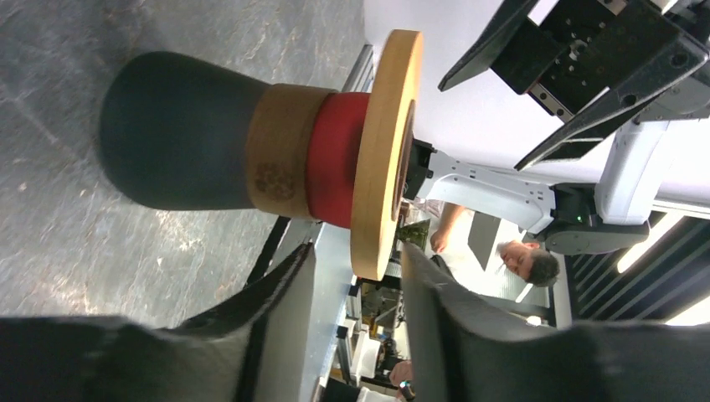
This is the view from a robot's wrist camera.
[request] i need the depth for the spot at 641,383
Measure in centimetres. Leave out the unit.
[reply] 3.0
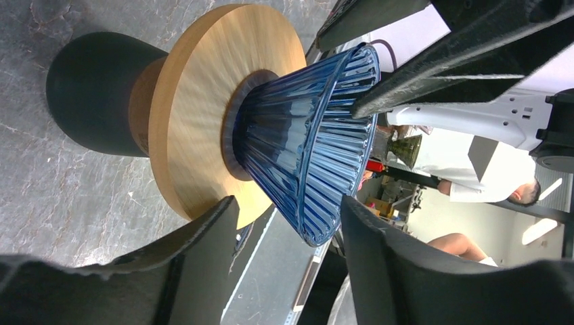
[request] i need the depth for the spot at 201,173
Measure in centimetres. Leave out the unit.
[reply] 13.0
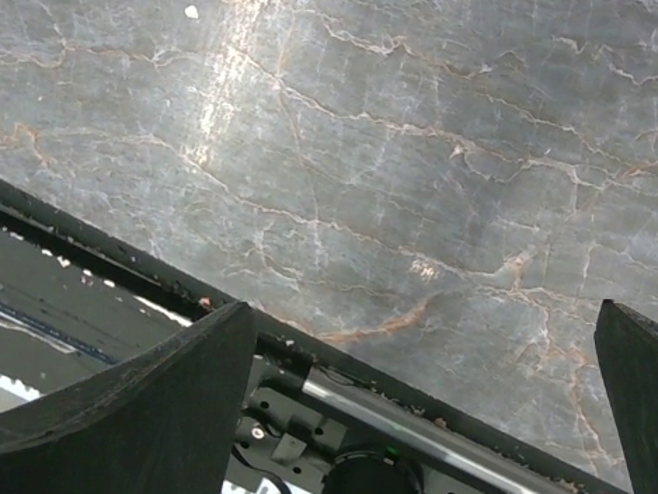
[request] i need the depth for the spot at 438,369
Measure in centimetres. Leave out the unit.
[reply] 38.0
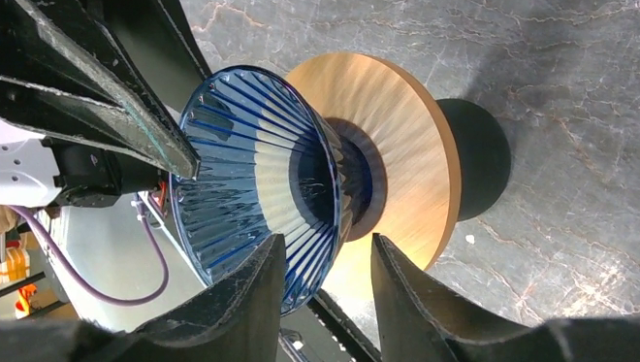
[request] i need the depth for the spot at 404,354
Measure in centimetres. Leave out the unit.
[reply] 8.1
